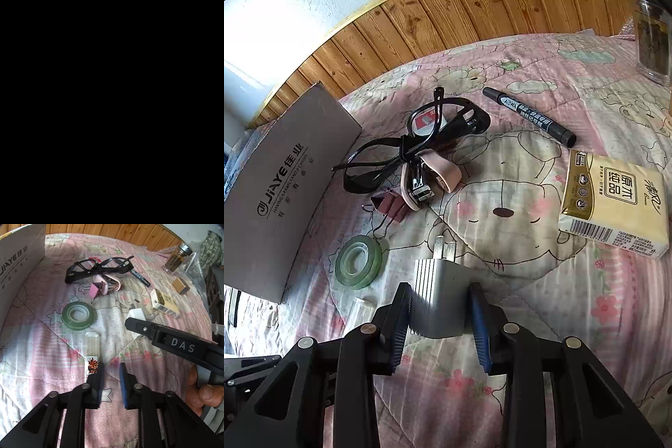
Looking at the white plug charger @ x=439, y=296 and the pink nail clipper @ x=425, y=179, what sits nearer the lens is the white plug charger.
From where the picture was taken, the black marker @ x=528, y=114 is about seven inches away.
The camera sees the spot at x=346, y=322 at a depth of six inches.
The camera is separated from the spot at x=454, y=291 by four inches.
